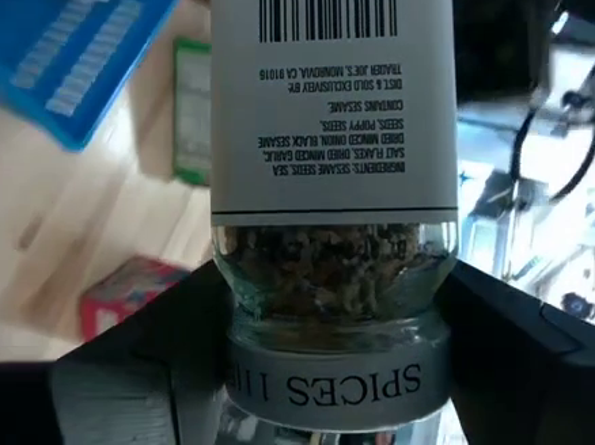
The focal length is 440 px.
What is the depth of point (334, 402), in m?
0.069
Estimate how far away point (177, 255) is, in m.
0.432
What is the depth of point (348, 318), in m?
0.072
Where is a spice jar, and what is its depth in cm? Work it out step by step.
Location: (336, 172)
Endpoints: (212, 194), (457, 194)
Apparent size = 457 − 212 = 245 px
Real size ≈ 3.9 cm
Depth = focal length × real size ÷ apparent size = 440 × 3.9 ÷ 245 = 7.0 cm
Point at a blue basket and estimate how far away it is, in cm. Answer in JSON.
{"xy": [41, 50], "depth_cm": 22.0}
